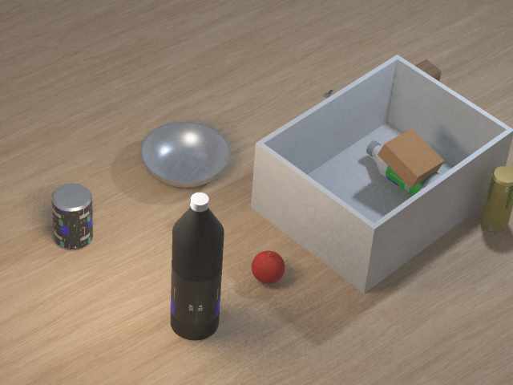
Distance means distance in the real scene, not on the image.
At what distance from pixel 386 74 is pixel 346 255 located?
0.440m

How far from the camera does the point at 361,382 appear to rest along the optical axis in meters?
2.636

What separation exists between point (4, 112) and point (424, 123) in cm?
85.8

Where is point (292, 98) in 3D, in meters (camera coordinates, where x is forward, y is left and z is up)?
(3.171, -0.077, 0.198)

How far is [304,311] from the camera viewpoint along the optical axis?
9.008 feet

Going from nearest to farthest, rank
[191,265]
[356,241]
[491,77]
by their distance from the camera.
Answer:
1. [191,265]
2. [356,241]
3. [491,77]

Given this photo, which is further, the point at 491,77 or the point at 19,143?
the point at 491,77

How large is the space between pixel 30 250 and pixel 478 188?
34.05 inches

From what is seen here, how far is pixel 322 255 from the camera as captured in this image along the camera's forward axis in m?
2.827

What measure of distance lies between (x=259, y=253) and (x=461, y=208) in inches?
16.41

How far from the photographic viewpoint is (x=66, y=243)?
9.211 ft

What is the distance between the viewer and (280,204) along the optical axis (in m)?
2.849

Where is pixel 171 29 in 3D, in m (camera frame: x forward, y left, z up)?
(3.314, 0.188, 0.359)

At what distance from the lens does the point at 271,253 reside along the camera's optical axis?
2769 millimetres

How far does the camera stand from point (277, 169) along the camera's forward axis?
280.0 centimetres

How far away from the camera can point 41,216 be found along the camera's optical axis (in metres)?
2.881

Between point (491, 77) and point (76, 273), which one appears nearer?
point (76, 273)

